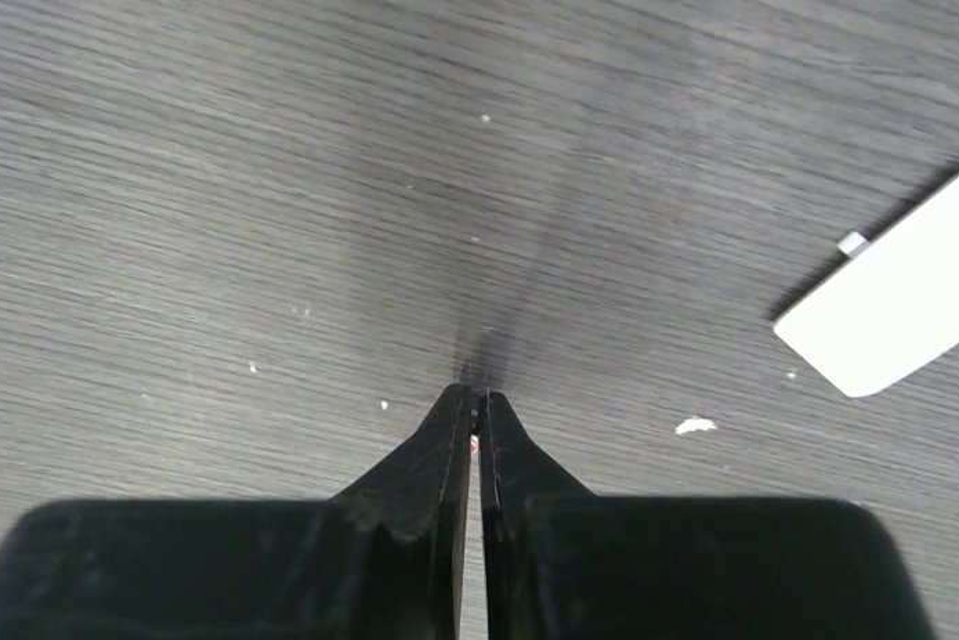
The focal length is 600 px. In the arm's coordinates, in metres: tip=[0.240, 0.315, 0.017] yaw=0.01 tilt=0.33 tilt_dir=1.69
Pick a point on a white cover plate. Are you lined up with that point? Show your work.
White cover plate: pixel (915, 282)
Going straight down, the gripper lands at: (474, 388)
Gap right in the picture: about 0.096 m
Gap up in the picture: about 0.034 m
Picture right, in the arm's axes = (cos(yaw), sin(yaw)) = (cos(0.01), sin(0.01)) = (1.000, 0.010)
Picture up, in the arm's axes = (-sin(yaw), cos(yaw)) = (-0.010, 1.000)
Move = gap right * picture right + gap up * picture up = 0.096 * (1.000, 0.010) + 0.034 * (-0.010, 1.000) = (0.096, 0.035) m
Goal = tip + move = (0.240, 0.315) + (0.096, 0.035) = (0.336, 0.350) m
Distance to move = sqrt(0.096^2 + 0.035^2) = 0.102 m
Lined up (within 0.02 m)? 0.102 >= 0.02, so no
